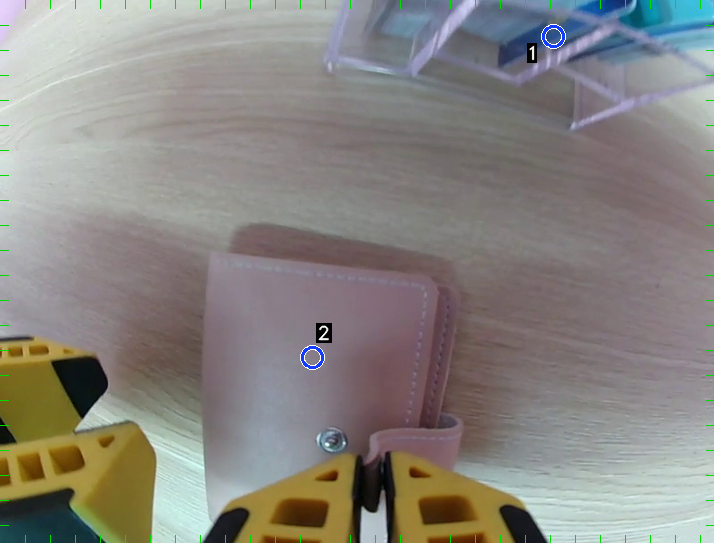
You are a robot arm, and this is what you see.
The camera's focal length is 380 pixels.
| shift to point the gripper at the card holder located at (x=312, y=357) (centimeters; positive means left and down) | [2, -2] |
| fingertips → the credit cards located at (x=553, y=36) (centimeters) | 12 |
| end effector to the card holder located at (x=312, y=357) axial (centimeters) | 3 |
